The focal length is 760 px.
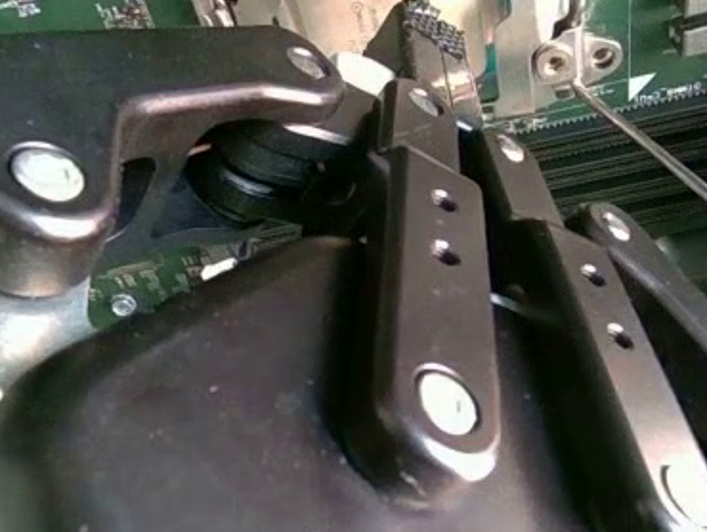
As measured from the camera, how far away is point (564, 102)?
19.3 centimetres

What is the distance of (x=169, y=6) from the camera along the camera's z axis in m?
0.173

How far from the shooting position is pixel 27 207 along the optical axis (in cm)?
6.4

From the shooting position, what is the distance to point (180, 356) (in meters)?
0.061

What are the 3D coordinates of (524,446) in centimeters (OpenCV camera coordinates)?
(1.6, 1.7, 7.1)

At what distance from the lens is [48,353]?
0.065 metres

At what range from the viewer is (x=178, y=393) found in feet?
0.191

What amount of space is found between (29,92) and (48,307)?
22 millimetres

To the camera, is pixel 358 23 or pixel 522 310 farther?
pixel 358 23

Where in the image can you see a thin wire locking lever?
(698, 182)

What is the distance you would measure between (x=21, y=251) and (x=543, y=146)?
0.160m

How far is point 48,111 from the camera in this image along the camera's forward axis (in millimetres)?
73

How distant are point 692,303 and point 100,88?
0.255ft

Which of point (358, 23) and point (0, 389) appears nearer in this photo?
point (0, 389)

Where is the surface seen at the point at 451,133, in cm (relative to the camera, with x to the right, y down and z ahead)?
(1.4, -1.9, 10.9)

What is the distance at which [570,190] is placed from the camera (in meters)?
0.210

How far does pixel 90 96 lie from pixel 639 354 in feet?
0.205

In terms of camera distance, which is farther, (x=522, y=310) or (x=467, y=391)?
(x=522, y=310)
